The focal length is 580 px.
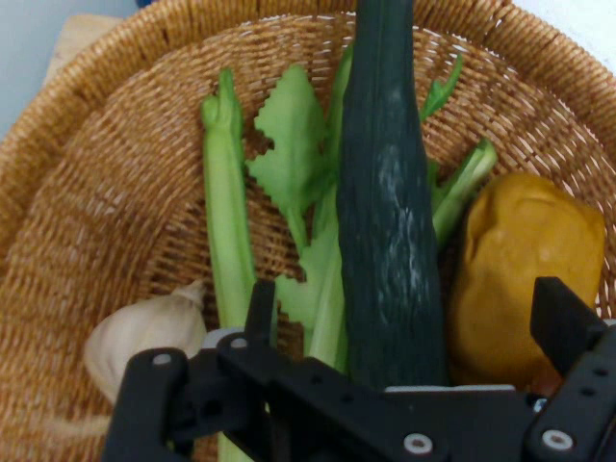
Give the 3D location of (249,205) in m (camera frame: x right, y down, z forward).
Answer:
(-0.028, -0.012, 0.280)

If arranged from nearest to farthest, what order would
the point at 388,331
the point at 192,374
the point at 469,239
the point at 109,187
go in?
the point at 192,374, the point at 388,331, the point at 469,239, the point at 109,187

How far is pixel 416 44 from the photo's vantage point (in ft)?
0.846

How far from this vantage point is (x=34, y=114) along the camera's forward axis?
0.216 metres

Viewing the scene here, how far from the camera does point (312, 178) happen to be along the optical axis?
0.263 meters

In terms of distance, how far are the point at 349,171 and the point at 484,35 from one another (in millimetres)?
90

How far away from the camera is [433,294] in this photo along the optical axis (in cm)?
20.7

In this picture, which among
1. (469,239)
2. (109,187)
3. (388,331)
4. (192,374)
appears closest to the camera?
(192,374)

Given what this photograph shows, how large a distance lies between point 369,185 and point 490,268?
58mm

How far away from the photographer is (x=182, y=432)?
0.130 m

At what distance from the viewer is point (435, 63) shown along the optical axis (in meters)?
0.261

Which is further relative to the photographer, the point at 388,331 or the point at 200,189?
the point at 200,189

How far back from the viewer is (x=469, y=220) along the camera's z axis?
0.776 feet

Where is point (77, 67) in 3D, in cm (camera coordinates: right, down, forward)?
(-8.7, -6.1, 22.1)

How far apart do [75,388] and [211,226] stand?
3.45 inches

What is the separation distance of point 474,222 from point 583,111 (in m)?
0.064

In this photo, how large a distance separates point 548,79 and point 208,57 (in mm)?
144

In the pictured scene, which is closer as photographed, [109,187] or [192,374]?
[192,374]

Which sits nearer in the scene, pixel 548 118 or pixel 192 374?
pixel 192 374

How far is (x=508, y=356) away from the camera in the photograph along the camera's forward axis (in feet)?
0.694

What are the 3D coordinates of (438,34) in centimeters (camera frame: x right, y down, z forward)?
(5.6, -8.5, 25.4)

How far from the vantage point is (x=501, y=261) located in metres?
0.221

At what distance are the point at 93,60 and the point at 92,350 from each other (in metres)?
0.111
